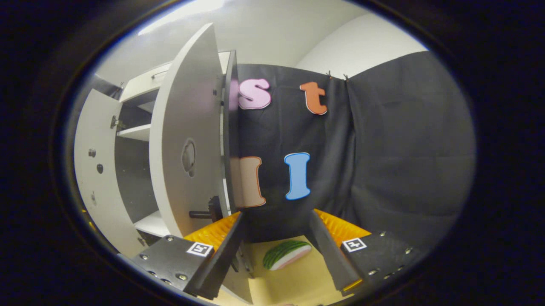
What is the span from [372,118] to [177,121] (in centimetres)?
101.6

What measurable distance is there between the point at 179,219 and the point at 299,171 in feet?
2.37

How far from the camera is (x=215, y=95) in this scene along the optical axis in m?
0.27

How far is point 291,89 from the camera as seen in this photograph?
2.532 feet

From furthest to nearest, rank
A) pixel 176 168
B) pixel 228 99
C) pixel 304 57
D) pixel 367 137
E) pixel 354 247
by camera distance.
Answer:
pixel 304 57 → pixel 367 137 → pixel 228 99 → pixel 176 168 → pixel 354 247

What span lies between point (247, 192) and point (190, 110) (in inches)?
24.55

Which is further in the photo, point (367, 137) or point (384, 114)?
point (367, 137)

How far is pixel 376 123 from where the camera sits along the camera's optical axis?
69.0cm

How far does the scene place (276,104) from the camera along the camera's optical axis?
0.74 meters

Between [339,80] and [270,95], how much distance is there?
0.71m

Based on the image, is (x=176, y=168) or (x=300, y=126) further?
(x=300, y=126)

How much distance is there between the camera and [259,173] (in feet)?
2.36

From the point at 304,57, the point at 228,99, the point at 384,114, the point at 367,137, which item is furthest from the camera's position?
the point at 304,57

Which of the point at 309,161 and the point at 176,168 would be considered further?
the point at 309,161

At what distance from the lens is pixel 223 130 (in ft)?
1.07

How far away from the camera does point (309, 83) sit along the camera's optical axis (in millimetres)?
811

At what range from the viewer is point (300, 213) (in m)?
0.78

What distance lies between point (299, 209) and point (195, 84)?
844 mm

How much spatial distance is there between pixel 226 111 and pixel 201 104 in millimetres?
151

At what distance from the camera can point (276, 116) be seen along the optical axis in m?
0.74

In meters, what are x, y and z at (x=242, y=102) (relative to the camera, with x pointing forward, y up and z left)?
(0.681, 0.335, 0.164)

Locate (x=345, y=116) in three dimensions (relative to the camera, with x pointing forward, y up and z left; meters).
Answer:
(0.843, 0.320, -0.517)

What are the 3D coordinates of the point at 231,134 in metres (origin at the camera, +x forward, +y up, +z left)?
(0.392, 0.073, 0.123)
